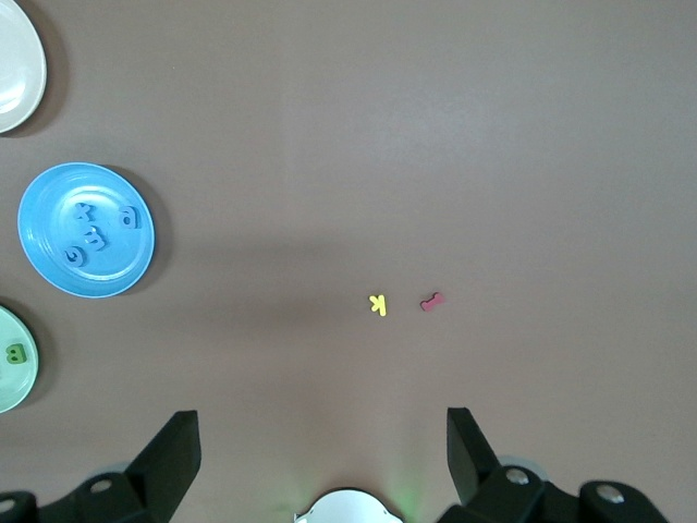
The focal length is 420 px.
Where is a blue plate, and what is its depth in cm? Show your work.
Location: (83, 218)
Opposite edges: (35, 179), (137, 280)
Size in the image = √((137 - 35)² + (280 - 179)²) = 144 px
Actual size ≈ 19.8 cm
Distance from the camera = focal length × actual size / size in the image = 420 × 19.8 / 144 = 57.8 cm
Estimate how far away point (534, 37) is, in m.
0.565
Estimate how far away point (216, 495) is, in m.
0.724
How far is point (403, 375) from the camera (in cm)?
67.1
